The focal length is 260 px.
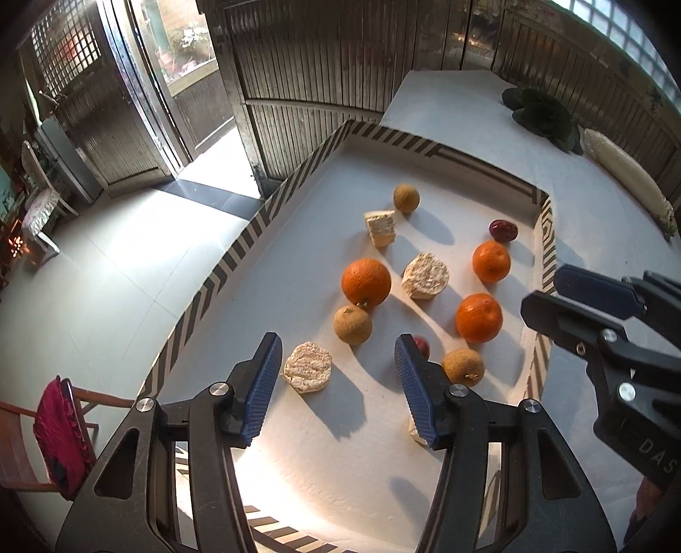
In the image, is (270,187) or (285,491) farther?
(270,187)

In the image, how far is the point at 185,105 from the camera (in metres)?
1.240

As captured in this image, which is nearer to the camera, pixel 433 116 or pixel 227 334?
pixel 227 334

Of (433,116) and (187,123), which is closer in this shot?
(433,116)

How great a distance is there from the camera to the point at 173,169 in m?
1.423

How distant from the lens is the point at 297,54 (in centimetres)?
57.4

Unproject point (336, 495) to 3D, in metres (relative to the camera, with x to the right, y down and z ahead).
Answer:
(0.000, 0.136, 0.123)

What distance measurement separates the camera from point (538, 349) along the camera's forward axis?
135mm

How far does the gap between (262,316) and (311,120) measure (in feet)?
2.781

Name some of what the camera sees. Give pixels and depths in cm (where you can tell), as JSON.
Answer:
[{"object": "red date", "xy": [421, 347]}, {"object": "longan", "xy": [352, 324], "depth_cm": 15.4}, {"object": "square beige chunk", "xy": [381, 228], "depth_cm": 18.4}, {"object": "dark green vegetable", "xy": [540, 115]}, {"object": "round beige chunk", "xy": [425, 277], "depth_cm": 16.9}, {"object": "white radish", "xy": [625, 177]}]

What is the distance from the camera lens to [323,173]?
24.0 centimetres

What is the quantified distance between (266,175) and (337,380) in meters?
1.214

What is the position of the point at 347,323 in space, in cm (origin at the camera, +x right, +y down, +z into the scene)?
(0.6, 2.7, 15.5)

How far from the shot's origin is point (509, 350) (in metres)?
0.159

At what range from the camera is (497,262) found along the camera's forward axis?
166 millimetres

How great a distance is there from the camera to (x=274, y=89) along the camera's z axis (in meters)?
0.726

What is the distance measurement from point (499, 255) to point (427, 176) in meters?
0.116

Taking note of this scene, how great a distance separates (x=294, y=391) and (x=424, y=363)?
0.096 meters
